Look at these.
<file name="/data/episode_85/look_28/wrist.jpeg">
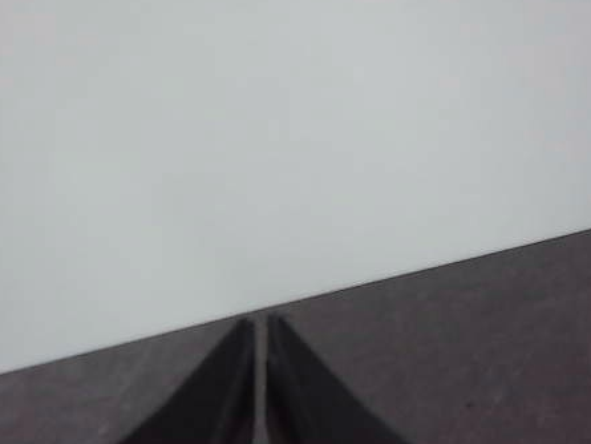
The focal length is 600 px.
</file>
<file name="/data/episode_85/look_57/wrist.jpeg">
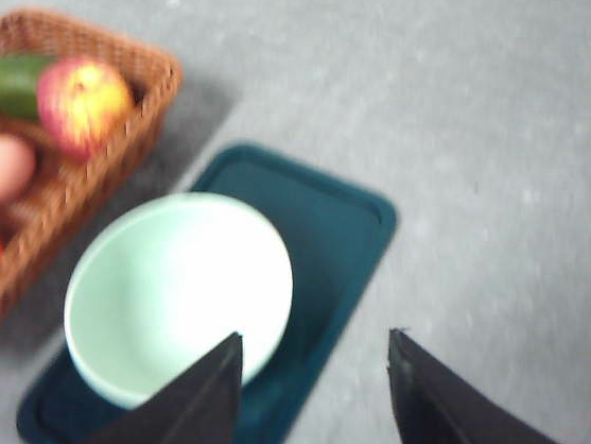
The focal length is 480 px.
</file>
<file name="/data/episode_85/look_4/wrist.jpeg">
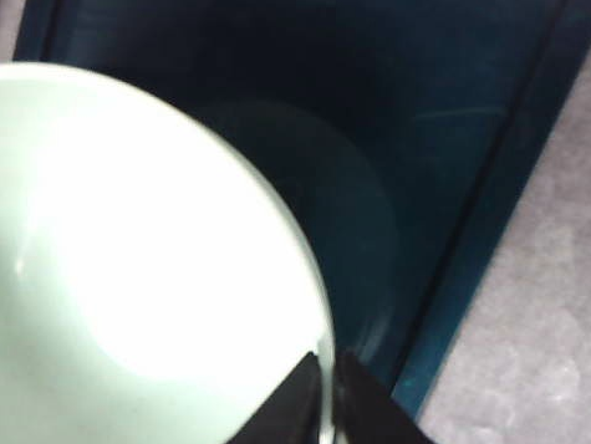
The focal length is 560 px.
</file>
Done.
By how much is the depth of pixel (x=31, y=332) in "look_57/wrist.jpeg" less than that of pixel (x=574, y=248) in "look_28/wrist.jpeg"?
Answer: 35.8 cm
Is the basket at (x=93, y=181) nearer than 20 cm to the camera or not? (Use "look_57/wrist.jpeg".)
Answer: no
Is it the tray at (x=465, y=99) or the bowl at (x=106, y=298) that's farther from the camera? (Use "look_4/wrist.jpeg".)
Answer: the bowl
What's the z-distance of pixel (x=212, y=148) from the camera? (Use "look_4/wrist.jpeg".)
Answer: 11.4 cm
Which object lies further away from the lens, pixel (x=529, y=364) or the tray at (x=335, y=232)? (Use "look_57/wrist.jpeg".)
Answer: the tray at (x=335, y=232)
